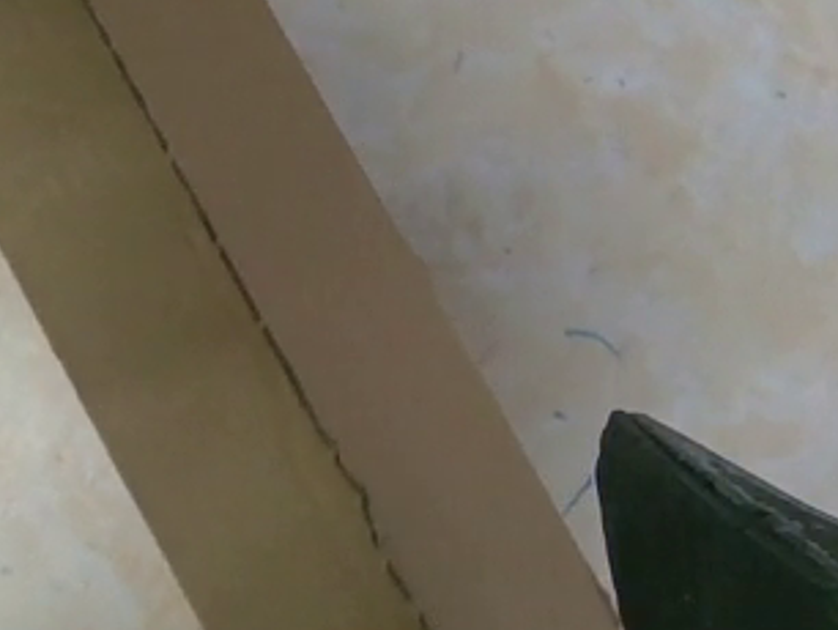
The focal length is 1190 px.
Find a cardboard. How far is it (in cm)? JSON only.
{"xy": [357, 530], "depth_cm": 16.5}
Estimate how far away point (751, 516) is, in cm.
11.0
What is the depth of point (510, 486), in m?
0.209
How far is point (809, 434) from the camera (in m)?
0.386
